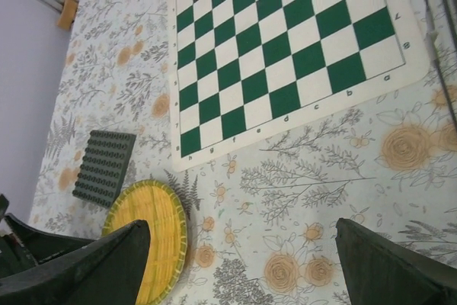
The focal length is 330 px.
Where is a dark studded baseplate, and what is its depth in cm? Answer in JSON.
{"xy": [107, 152], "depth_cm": 55.8}
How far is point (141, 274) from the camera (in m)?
0.140
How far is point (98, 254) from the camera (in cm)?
10.1
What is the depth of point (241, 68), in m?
0.436
